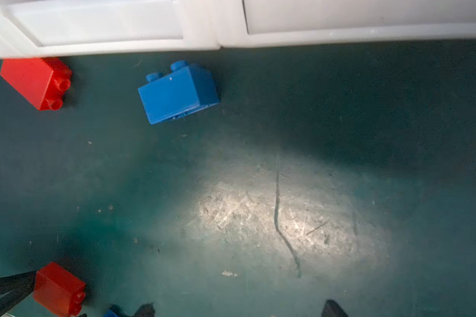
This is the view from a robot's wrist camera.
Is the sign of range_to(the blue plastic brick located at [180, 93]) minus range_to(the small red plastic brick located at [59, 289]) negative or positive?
negative
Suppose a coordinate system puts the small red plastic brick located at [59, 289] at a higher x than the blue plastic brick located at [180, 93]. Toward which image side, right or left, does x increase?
left
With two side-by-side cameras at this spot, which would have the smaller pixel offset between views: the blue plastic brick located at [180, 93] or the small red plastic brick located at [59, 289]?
the small red plastic brick
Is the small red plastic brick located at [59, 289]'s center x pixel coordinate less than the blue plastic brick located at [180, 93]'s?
yes
